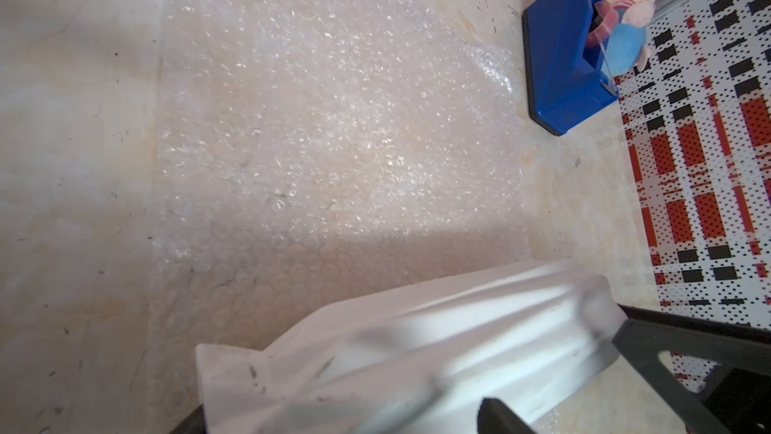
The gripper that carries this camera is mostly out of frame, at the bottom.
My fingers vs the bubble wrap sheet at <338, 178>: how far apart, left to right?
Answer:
Maybe 0.7 cm left.
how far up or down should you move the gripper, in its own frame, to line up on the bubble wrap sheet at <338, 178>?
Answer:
3.9 cm up in the tool frame.
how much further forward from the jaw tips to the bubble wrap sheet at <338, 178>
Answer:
12.5 cm or so.
